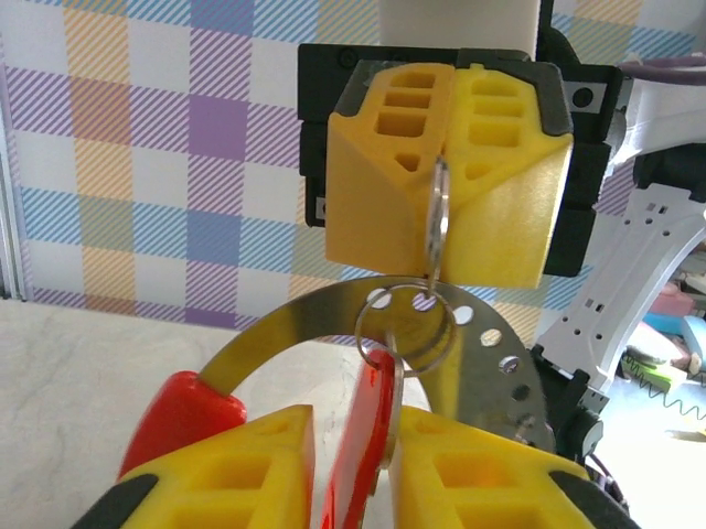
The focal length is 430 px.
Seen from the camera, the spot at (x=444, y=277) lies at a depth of 7.6cm.
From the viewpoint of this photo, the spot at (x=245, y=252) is 72.1cm away.
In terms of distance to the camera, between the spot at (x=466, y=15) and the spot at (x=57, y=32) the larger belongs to the spot at (x=57, y=32).
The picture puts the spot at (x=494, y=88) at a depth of 10.4cm.
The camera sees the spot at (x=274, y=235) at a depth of 71.0cm.
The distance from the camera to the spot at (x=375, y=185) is 8.0cm.
